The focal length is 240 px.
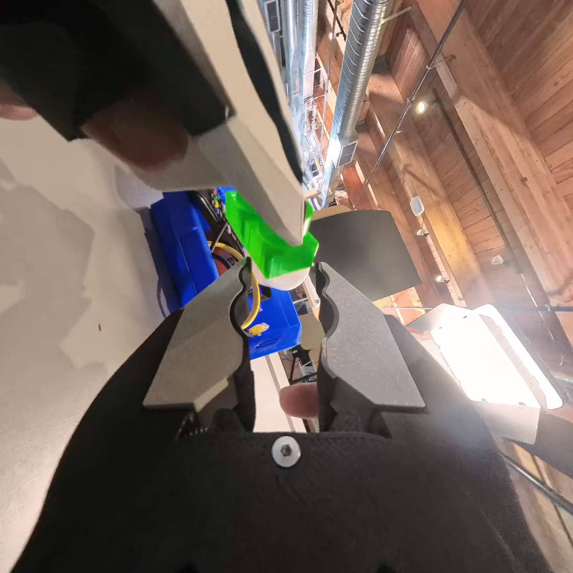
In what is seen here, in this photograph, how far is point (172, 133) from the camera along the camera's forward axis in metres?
0.07

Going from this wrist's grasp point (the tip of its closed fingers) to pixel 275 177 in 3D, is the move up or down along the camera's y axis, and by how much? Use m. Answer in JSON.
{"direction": "up", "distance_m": 0.022}

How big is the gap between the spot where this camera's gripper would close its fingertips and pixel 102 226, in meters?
0.14

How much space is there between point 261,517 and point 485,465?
0.161 feet

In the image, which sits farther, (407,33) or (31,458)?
(407,33)

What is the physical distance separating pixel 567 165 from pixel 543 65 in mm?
808

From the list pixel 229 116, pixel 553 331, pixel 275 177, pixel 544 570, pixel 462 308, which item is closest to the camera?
pixel 544 570

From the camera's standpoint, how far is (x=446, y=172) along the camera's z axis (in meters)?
3.28

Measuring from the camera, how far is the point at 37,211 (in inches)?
5.32

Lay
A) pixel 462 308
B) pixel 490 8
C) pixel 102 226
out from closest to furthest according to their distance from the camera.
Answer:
pixel 102 226 → pixel 462 308 → pixel 490 8

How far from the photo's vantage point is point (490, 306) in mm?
505

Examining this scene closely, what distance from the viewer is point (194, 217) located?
0.24 meters

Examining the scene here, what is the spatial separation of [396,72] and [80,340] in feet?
16.06

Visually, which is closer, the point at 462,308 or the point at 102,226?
the point at 102,226

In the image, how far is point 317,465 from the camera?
1.90 inches

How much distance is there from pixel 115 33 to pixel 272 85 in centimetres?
6.4

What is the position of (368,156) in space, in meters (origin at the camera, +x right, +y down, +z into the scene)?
(1.611, -2.559, 4.745)

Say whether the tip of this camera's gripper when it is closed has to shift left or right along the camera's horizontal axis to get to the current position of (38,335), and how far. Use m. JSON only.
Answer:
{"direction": "left", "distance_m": 0.115}

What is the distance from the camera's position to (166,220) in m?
0.26

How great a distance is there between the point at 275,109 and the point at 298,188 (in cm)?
3.8

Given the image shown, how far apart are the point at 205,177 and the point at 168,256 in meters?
0.19

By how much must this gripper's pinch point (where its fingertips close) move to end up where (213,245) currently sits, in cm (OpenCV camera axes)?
(-8.0, -2.9, 11.4)

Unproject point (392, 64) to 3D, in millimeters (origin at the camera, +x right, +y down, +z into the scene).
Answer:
(1544, -3239, 3509)

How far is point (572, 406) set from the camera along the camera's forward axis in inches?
83.86

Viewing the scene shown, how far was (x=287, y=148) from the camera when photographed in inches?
4.51

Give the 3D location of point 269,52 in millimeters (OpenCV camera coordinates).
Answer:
(-7, -95, 98)

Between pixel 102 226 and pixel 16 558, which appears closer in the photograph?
pixel 16 558
